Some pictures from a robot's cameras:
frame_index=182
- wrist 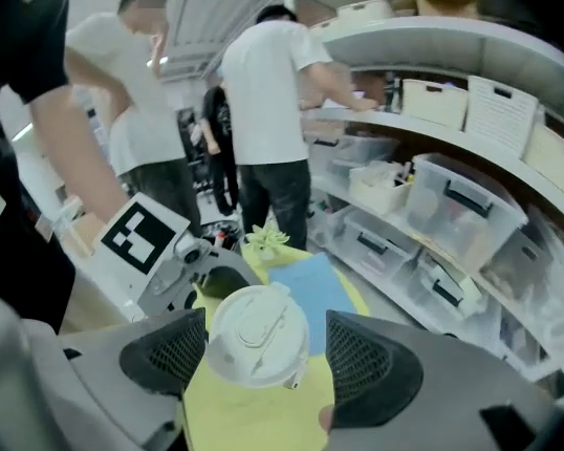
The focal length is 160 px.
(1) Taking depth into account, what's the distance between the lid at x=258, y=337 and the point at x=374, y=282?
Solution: about 103 cm
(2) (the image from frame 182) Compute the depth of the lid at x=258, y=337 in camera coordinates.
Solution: about 10 cm
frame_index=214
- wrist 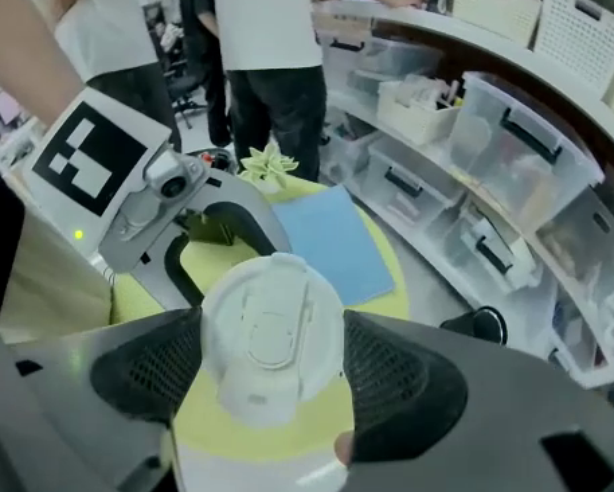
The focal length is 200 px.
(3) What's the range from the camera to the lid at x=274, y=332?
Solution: about 10 cm
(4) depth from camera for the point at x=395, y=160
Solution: about 79 cm
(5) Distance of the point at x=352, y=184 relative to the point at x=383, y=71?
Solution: about 59 cm
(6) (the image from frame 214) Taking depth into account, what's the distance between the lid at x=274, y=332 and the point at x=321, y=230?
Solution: about 27 cm
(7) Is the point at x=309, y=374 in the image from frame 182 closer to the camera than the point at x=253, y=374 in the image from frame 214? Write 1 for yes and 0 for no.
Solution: 0
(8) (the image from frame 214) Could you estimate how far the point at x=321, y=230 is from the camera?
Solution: about 35 cm
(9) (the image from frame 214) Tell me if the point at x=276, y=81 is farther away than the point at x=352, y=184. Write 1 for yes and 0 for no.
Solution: 0
